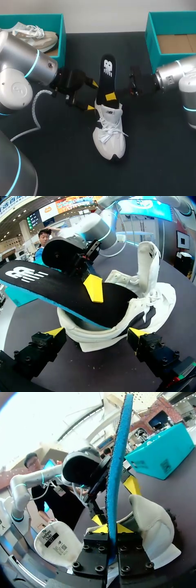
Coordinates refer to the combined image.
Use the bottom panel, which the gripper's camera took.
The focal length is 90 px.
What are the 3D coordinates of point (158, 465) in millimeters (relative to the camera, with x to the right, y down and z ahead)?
(204, -89, 233)

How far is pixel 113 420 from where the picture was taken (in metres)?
5.224

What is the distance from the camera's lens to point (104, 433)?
6064 millimetres

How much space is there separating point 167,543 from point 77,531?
0.573 meters

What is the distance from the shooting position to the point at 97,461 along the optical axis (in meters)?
0.193

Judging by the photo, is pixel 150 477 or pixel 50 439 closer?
pixel 150 477

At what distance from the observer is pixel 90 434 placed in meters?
6.110

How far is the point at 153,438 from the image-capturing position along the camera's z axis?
45.6cm

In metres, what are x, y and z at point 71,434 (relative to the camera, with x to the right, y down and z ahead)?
(-2.460, -4.747, 6.081)

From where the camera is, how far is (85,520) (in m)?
0.599

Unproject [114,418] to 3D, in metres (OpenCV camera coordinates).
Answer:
(1.017, -5.720, 5.035)

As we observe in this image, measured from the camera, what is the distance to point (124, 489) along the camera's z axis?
498mm

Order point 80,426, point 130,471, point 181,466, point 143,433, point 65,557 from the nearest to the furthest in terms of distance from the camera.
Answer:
1. point 65,557
2. point 181,466
3. point 130,471
4. point 143,433
5. point 80,426

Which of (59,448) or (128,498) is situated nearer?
(128,498)

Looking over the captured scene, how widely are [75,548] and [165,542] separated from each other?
15.0 cm

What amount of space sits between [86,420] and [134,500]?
7943mm

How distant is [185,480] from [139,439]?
17.028 feet

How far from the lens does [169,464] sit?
8.74 inches

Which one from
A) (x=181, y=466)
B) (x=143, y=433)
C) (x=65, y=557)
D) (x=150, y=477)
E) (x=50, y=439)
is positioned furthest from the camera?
(x=50, y=439)

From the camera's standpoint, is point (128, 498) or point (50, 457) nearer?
point (128, 498)

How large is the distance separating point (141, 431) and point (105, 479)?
6.377 m

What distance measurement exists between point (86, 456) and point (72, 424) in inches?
304.27

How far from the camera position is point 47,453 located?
5.145m
